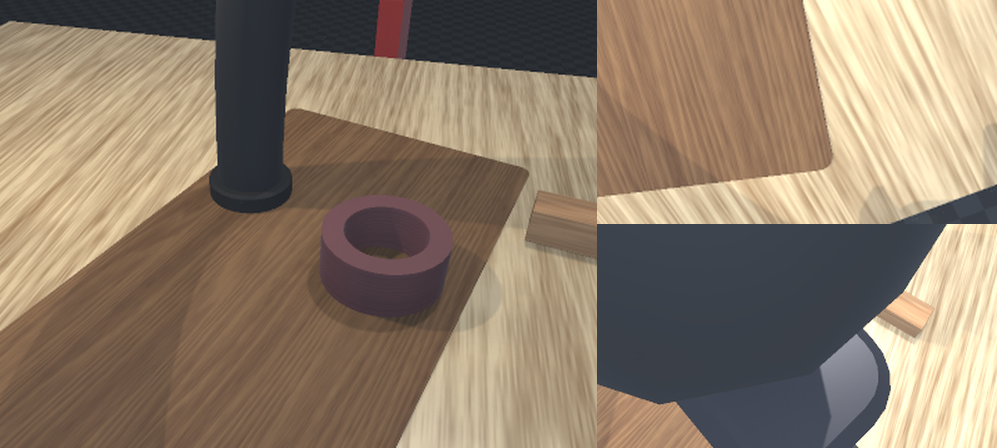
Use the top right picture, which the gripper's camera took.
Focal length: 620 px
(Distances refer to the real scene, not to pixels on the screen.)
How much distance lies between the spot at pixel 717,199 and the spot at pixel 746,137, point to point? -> 6.6 centimetres
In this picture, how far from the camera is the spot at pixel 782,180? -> 50.7 centimetres
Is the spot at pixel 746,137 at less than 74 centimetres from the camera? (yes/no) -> Yes
